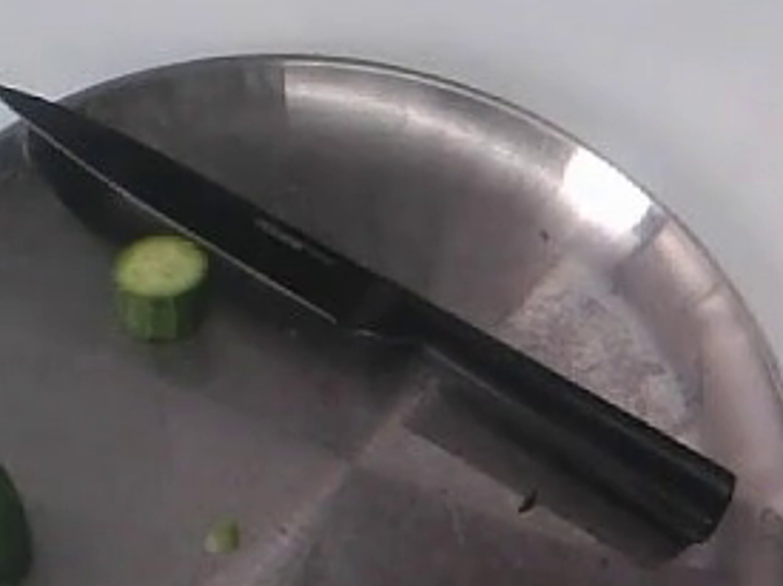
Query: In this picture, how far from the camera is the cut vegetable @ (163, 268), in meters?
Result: Roughly 0.382 meters from the viewpoint.
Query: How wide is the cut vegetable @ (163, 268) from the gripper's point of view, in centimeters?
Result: Around 2.4 centimeters, I'd say.
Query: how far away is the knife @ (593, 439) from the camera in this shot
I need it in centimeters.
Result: I'd estimate 39.6 centimeters.
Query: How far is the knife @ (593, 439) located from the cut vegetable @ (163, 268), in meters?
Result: It's about 0.128 meters.
